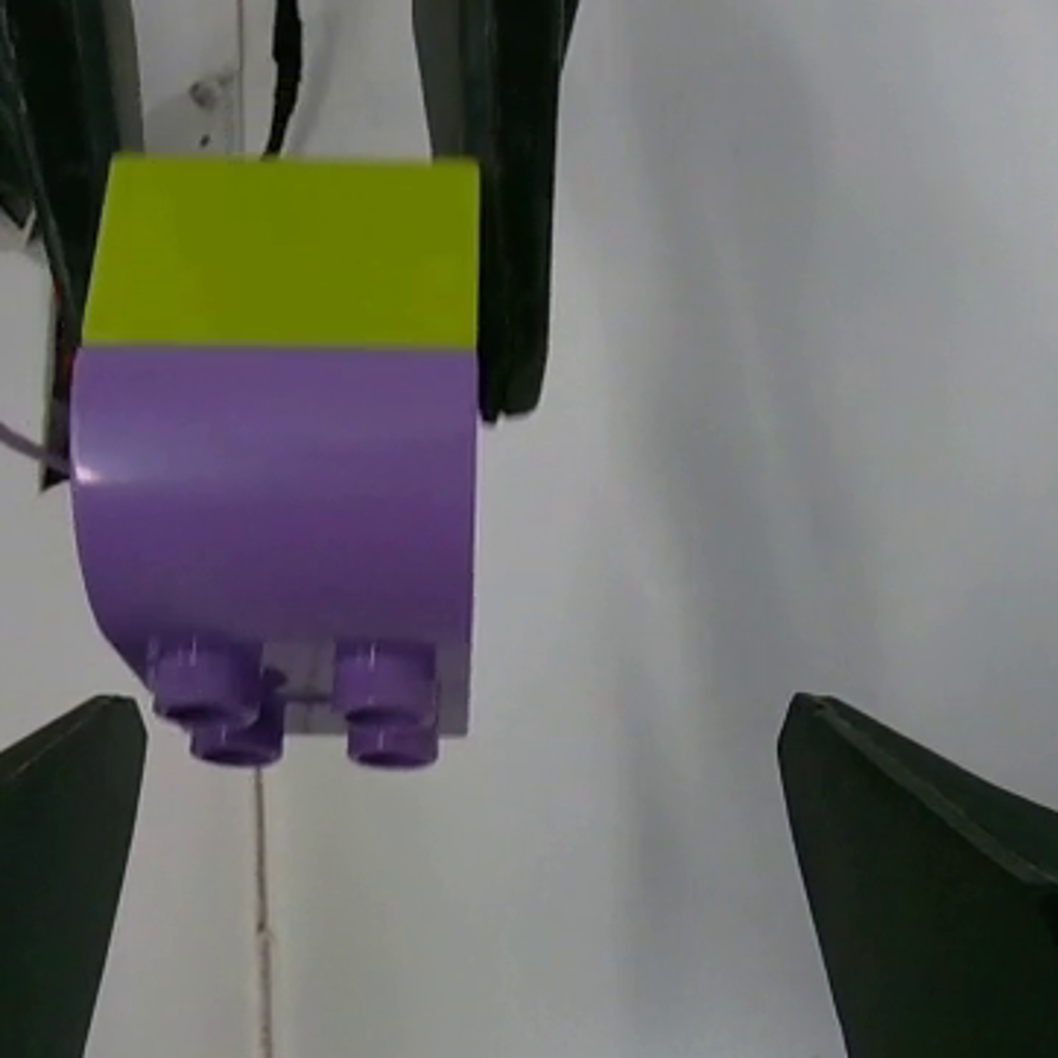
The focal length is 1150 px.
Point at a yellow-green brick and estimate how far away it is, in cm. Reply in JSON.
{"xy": [293, 255], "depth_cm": 9.3}
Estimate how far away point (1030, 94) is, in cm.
37.5
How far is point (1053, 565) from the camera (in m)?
0.330
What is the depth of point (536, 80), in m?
0.106
